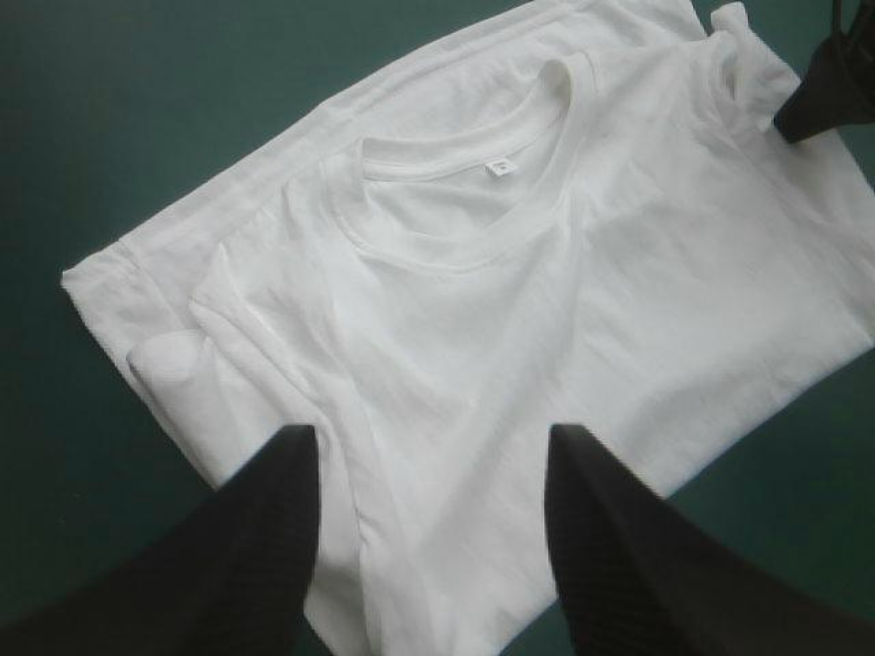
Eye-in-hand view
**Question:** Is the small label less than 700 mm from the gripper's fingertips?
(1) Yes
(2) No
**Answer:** 1

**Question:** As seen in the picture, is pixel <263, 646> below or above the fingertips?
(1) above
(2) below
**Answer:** 2

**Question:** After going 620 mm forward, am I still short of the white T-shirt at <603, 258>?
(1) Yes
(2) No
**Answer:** 2

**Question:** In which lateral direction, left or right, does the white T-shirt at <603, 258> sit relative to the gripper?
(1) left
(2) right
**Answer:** 2

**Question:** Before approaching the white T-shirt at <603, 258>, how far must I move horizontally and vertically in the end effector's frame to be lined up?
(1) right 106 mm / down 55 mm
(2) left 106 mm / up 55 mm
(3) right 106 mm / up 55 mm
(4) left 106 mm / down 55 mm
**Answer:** 1

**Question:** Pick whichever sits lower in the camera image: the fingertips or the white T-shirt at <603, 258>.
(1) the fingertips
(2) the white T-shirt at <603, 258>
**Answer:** 1

